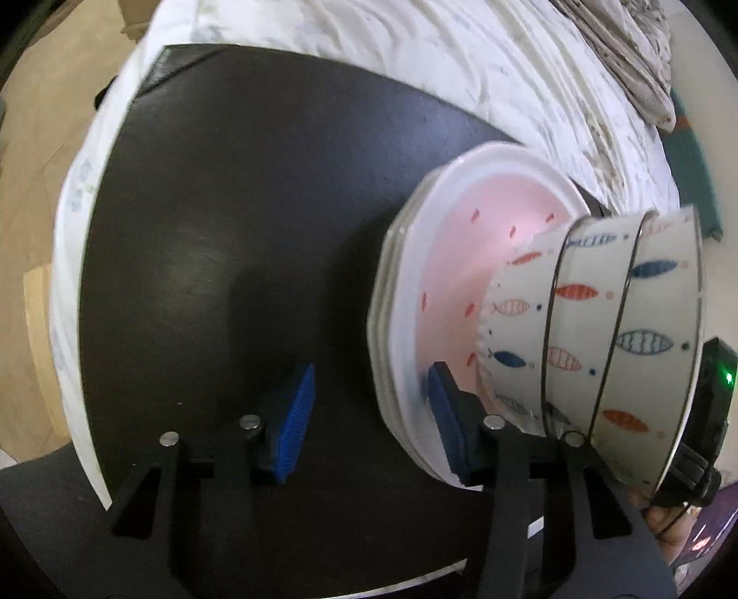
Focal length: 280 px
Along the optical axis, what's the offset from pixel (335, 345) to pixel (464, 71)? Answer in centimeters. 3.7 centimetres.
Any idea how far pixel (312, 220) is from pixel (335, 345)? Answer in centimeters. 6.2 centimetres.
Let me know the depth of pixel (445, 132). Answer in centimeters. 16.2 centimetres.
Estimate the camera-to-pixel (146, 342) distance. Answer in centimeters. 10.3 centimetres.
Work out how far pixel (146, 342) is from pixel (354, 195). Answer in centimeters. 12.8 centimetres.
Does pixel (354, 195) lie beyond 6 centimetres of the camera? Yes.
